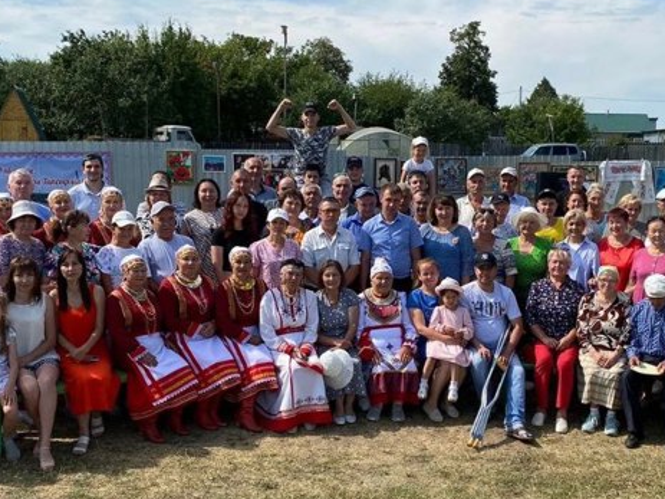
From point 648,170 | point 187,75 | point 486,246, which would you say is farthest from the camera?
point 187,75

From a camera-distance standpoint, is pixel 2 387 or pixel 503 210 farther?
pixel 503 210

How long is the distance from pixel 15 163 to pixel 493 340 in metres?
9.68

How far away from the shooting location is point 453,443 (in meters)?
5.81

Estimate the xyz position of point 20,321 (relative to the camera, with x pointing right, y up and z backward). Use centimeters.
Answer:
(-218, -50, -575)

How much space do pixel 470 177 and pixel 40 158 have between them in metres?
8.46

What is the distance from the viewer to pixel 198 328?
20.5 feet

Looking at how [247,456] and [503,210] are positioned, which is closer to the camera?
[247,456]

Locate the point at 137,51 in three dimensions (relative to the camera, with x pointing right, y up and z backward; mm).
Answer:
(-8372, 8585, -34404)

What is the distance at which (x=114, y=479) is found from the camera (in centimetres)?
523

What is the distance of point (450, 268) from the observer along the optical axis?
673cm

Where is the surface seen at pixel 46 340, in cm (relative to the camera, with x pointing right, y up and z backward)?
(-202, -64, -581)

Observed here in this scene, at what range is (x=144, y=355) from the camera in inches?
237

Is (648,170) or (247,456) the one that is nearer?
(247,456)

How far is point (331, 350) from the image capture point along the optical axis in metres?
6.33

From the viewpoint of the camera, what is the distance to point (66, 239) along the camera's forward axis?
624 cm

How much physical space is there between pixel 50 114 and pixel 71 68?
2.42m

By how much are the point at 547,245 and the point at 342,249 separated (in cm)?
183

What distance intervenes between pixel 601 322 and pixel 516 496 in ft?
6.07

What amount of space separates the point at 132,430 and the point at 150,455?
0.58m

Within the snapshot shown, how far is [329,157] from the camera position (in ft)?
46.5

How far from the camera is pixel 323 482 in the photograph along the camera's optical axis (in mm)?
5136

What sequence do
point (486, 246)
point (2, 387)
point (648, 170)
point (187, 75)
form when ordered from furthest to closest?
point (187, 75)
point (648, 170)
point (486, 246)
point (2, 387)
